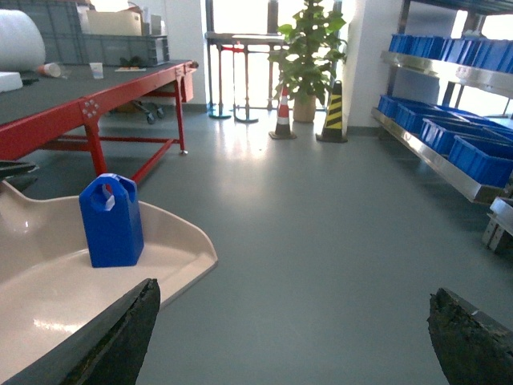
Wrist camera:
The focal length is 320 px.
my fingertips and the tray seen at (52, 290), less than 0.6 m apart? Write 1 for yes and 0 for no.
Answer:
1
